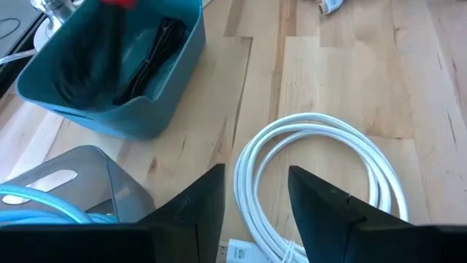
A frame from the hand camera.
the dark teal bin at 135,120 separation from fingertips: 165 mm
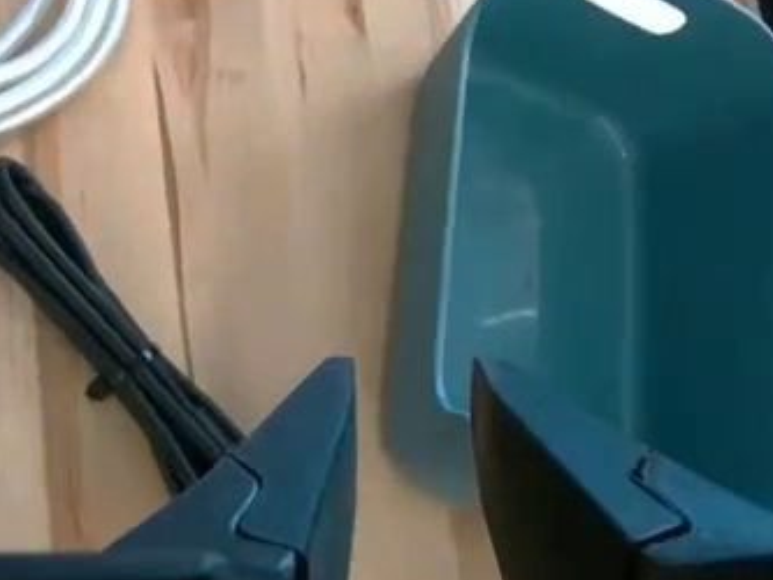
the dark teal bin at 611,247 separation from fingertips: 248 mm
